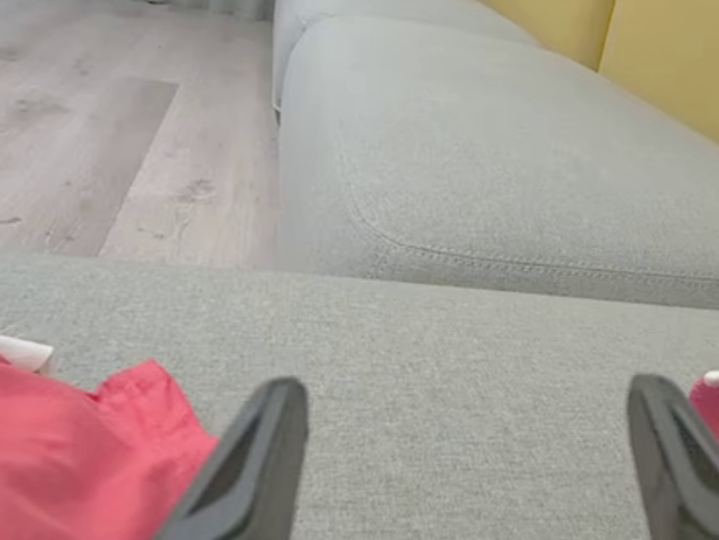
Input: Is the spot at <333, 329> set back farther from the camera than the spot at <187, 85>?
Output: No
Input: Camera distance of the spot at <228, 197>?
Output: 1.6 metres
Input: Tell me the distance from the viewpoint to the spot at <173, 311>.
Output: 0.4 metres
Input: Judging from the image, how far is the spot at <624, 32> from the spot at <86, 407>?
Output: 1.5 metres
Input: the depth at the spot at <136, 233>?
Output: 1.4 metres
Input: From this vantage point, how far off is the spot at <624, 32>?
Output: 1.5 metres
